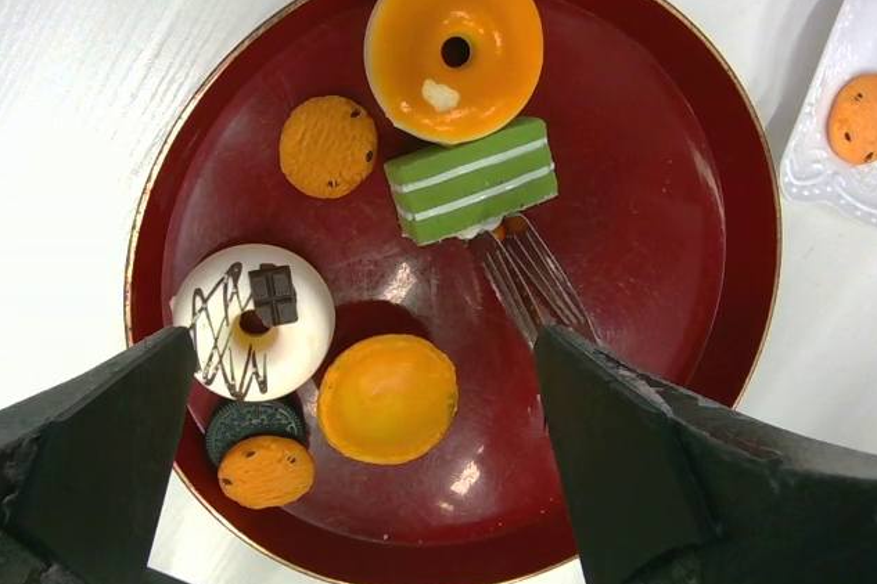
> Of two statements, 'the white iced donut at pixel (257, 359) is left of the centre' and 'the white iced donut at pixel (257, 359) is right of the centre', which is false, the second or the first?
the second
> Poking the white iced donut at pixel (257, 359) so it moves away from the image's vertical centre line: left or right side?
right
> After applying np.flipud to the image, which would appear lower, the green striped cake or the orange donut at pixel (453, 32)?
the orange donut
